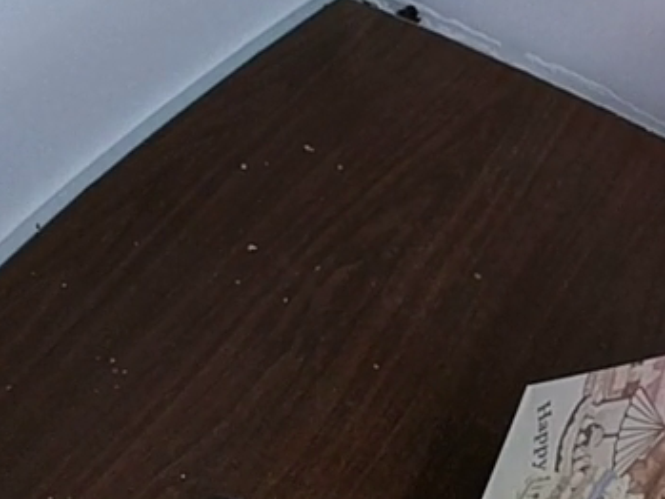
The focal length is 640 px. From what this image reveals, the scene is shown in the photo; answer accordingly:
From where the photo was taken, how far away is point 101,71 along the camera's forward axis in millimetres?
529

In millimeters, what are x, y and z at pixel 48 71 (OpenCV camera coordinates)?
(-238, -139, 483)

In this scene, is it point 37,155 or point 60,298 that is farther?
point 37,155

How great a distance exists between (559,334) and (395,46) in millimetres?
354

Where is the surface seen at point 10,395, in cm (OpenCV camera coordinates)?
(-23.7, 10.6, 42.5)

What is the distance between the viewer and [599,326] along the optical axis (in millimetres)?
440

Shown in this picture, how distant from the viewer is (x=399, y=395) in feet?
1.371

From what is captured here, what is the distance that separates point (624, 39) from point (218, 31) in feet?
1.361

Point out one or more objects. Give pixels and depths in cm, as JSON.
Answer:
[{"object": "table", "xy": [305, 303], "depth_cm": 46.3}]

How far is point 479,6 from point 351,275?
376 millimetres

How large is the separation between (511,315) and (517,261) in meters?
0.049

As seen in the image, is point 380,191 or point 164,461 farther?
point 380,191

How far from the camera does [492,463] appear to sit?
1.266 feet

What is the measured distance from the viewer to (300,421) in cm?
41.0

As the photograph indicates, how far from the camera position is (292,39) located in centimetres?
65.3

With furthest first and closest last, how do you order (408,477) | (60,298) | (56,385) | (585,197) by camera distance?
(585,197) → (60,298) → (56,385) → (408,477)

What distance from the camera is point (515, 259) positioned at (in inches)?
18.81

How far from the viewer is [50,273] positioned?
19.11 inches
